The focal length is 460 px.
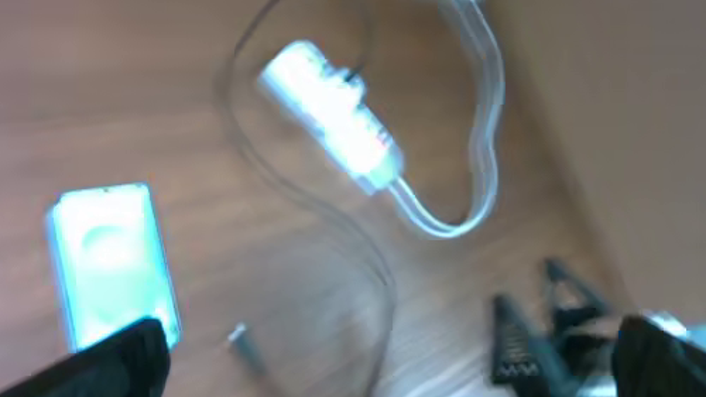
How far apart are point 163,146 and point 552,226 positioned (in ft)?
2.169

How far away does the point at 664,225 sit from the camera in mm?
784

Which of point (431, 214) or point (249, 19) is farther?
point (431, 214)

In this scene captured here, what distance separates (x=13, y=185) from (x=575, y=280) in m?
0.512

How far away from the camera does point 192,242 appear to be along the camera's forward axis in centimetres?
45.5

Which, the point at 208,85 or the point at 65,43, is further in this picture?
the point at 208,85

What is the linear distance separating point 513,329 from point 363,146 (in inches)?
11.52

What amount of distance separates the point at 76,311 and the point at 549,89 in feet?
2.829

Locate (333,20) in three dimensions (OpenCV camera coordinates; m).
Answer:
(-0.027, -0.259, 0.659)

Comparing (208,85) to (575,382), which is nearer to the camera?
(575,382)

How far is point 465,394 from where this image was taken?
1.912 feet

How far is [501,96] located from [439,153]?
9.90 inches

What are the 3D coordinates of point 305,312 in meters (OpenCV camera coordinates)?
(-0.049, 0.121, 0.497)

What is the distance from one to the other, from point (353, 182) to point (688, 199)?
1.980 feet

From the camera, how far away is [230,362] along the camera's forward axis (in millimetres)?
440

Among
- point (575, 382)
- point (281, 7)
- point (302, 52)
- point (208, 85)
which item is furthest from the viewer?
point (281, 7)

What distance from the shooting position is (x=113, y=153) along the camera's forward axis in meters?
0.441

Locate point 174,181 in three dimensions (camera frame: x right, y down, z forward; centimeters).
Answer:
(-17.3, -1.7, 46.3)

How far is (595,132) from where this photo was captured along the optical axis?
2.760ft

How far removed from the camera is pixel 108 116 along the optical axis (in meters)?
0.447

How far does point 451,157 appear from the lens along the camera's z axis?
28.00 inches

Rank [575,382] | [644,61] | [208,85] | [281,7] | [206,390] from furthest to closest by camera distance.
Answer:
[644,61] → [281,7] → [208,85] → [206,390] → [575,382]

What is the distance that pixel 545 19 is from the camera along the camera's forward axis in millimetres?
874
